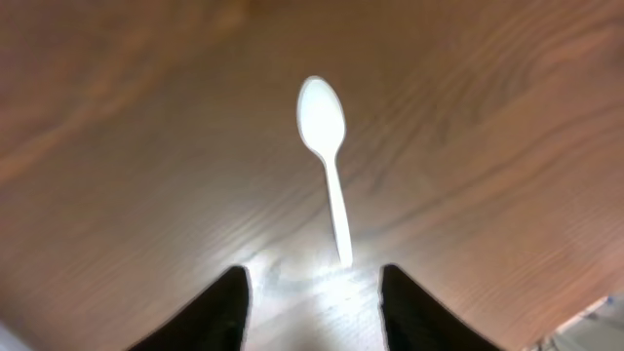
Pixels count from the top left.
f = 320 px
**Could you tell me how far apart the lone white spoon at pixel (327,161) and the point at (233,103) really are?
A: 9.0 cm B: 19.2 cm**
A

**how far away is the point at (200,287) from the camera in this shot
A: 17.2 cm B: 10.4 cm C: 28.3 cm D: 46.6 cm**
C

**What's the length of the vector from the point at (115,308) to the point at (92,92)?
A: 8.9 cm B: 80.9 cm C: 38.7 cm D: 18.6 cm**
D

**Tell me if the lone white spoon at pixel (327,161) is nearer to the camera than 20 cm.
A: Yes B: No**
B

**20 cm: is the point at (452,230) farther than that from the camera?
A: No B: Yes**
B

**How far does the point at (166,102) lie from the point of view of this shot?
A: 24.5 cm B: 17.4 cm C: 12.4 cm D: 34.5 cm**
A

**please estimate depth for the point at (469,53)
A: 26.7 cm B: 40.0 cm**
A

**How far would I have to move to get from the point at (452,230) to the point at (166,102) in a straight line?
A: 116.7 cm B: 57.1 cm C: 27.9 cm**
C

